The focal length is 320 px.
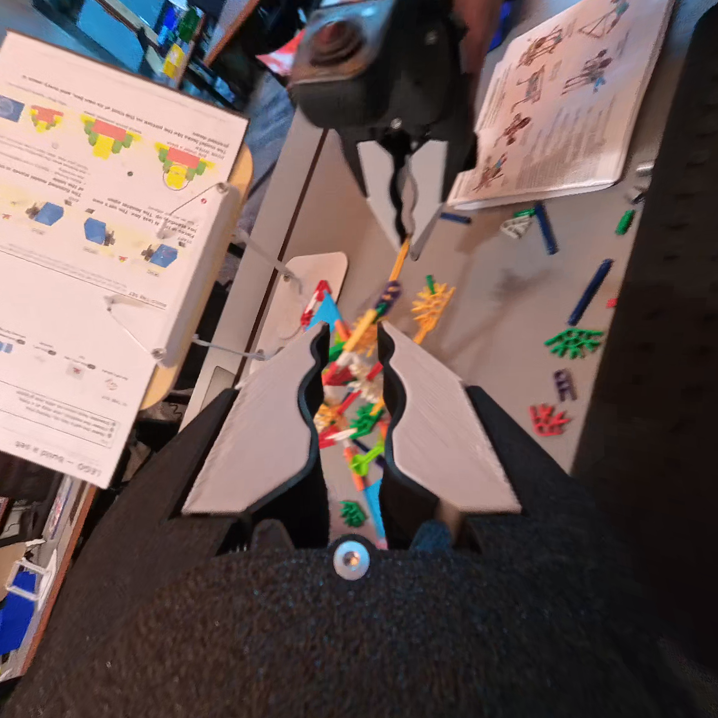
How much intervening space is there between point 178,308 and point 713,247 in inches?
16.76

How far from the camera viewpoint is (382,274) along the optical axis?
397 millimetres

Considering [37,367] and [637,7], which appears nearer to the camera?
[637,7]

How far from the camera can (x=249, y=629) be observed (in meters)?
0.044

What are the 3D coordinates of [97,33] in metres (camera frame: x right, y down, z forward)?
(-3.807, -4.758, 4.592)

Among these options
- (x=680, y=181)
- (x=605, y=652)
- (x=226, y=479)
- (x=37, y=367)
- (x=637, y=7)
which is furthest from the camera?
(x=37, y=367)

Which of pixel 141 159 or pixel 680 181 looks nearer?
pixel 680 181

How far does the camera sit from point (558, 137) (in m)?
0.274

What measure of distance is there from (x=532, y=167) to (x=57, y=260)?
49.6 centimetres

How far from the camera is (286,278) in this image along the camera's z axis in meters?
0.507

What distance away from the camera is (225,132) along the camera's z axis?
35.6cm

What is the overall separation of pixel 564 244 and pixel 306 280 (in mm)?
349

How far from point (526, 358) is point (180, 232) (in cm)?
37.8

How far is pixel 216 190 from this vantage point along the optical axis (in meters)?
0.337

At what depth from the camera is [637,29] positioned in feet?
0.818

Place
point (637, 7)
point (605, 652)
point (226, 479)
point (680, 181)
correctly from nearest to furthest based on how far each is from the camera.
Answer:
point (605, 652)
point (226, 479)
point (680, 181)
point (637, 7)

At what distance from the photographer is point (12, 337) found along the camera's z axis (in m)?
0.344

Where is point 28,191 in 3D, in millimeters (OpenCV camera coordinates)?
(-365, -185, 349)

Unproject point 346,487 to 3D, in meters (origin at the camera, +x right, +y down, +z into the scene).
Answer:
(-0.014, 0.141, 0.348)

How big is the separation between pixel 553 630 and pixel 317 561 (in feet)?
0.114

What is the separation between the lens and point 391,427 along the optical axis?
0.091 metres

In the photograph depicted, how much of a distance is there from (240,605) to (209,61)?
291.6 centimetres
